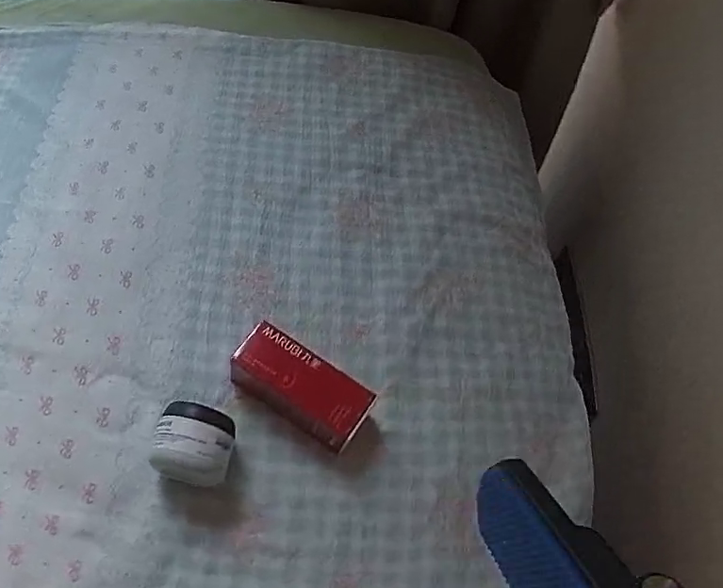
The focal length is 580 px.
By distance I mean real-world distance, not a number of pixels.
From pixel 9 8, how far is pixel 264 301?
590 millimetres

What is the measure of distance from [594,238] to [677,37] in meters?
0.287

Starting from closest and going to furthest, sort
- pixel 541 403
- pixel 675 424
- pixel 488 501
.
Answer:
pixel 488 501 < pixel 541 403 < pixel 675 424

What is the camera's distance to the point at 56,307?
0.431 m

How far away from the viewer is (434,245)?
527mm

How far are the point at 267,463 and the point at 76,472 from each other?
142 millimetres

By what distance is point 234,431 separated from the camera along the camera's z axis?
38.3 centimetres

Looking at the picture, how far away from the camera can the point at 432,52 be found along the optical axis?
26.96 inches

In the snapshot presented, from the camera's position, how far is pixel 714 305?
0.490 metres

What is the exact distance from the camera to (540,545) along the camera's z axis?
9.2cm

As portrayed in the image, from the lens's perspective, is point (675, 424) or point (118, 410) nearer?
point (118, 410)

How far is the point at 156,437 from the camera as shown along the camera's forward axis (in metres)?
0.361

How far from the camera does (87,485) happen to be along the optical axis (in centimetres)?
36.9

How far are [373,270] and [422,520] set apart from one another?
0.213m

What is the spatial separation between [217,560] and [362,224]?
1.023 feet

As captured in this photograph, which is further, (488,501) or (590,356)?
(590,356)

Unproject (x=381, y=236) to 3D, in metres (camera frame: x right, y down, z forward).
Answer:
(0.018, -0.051, 0.522)

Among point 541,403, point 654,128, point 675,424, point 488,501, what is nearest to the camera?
point 488,501

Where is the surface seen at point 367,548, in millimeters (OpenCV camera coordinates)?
(10, 179, 383)

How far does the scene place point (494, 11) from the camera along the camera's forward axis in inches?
29.22

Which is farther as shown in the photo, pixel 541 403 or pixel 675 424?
pixel 675 424

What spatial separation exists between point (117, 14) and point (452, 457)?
2.115 ft

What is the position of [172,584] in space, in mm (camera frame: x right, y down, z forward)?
(-122, 203, 348)
